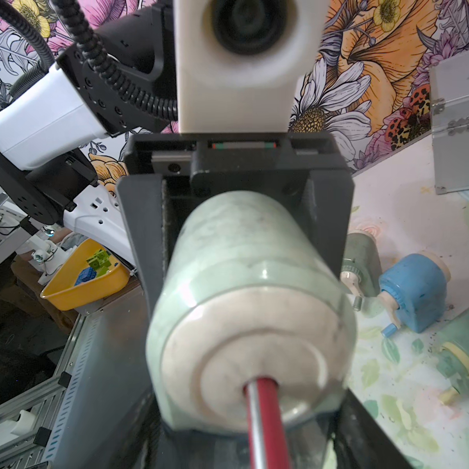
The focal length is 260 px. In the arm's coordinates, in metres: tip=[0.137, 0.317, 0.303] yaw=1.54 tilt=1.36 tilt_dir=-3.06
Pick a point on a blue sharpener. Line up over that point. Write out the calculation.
Blue sharpener: at (413, 292)
Spot straight below the gripper: (246, 395)
Offset right in the image ≈ 0.111 m
Offset up in the image ≈ 0.169 m
Image right, in the arm's axes = (cos(yaw), sin(yaw)) = (cos(1.54), sin(1.54)) = (0.031, 1.000)
Image up, in the arm's axes = (-sin(yaw), cos(yaw)) = (-1.000, 0.031)
Move = offset right × image right + offset up × image up = 0.111 × (0.031, 1.000) + 0.169 × (-1.000, 0.031) = (-0.166, 0.116) m
New position = tip + move = (0.137, 0.317) + (-0.166, 0.116) = (-0.029, 0.433) m
Length of the move = √((-0.166)² + 0.116²) = 0.203 m
Lined up to begin with (within 0.02 m)? 0.203 ≥ 0.02, so no
